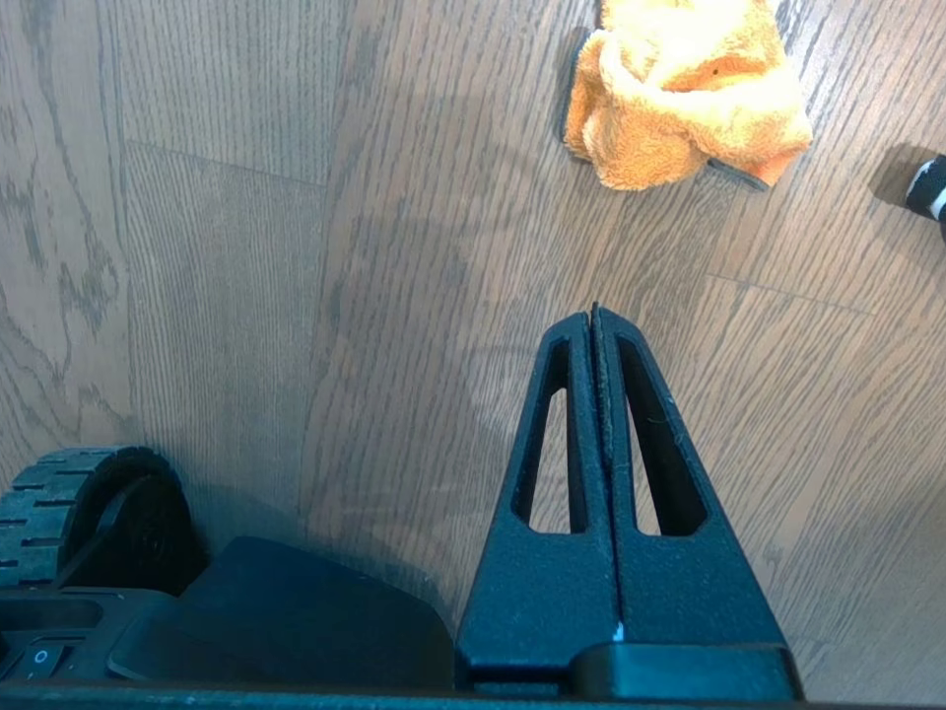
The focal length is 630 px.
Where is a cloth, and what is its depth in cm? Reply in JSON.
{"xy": [685, 88], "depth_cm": 32.0}
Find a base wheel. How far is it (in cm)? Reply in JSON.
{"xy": [53, 514], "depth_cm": 38.4}
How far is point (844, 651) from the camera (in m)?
0.586
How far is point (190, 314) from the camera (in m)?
0.440
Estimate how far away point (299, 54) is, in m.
0.367
